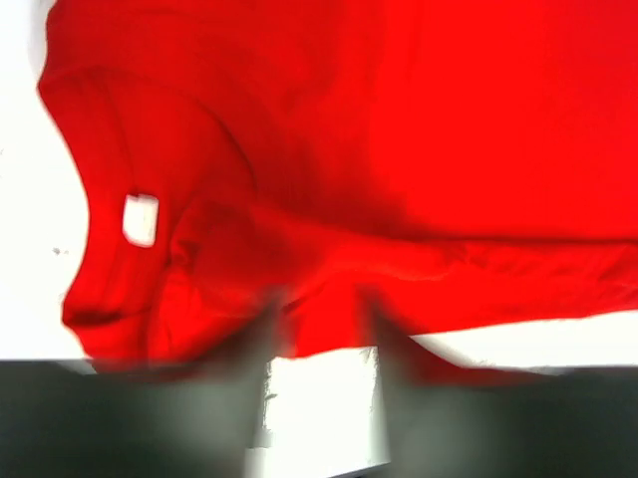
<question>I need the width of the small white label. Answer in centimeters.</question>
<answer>1.8cm.</answer>
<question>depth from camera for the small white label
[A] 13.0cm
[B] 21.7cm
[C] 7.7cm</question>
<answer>[B]</answer>
